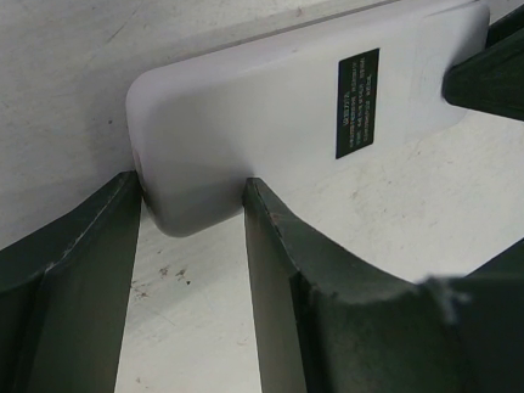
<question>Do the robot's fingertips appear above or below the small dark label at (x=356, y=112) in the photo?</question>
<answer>below</answer>
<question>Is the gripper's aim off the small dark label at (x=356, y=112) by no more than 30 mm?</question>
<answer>nope</answer>
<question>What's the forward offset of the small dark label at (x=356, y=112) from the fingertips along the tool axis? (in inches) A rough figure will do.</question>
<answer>1 in</answer>
